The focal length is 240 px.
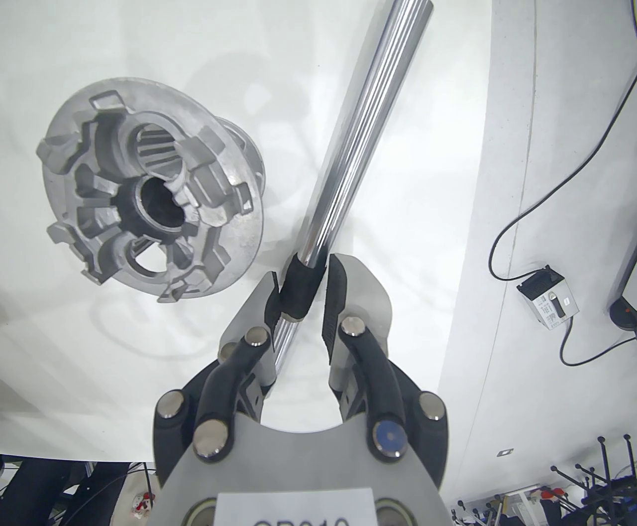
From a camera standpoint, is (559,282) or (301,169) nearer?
(301,169)

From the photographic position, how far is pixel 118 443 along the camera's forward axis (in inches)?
9.98

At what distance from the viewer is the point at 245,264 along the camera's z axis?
7.2 centimetres

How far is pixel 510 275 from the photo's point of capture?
2.645 ft

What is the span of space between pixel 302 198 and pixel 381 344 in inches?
2.85

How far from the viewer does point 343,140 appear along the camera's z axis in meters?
0.098

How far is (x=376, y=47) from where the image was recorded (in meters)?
0.083

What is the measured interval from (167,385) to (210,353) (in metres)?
0.058

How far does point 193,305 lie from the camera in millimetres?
148

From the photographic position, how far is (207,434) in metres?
0.055

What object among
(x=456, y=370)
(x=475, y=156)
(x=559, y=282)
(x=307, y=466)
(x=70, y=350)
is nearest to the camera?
(x=307, y=466)

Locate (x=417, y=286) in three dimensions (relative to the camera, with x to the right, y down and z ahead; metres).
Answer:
(0.066, 0.017, 0.145)

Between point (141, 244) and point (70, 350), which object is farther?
point (70, 350)

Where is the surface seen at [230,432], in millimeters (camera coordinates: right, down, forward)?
(-18, 41, 57)

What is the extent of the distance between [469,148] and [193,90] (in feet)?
0.391

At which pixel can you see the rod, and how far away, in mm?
(358, 124), 93 mm

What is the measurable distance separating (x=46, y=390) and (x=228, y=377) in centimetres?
26.7

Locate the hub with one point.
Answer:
(149, 198)

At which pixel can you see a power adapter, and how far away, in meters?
(547,304), 0.795 meters

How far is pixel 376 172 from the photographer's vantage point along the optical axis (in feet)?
0.357
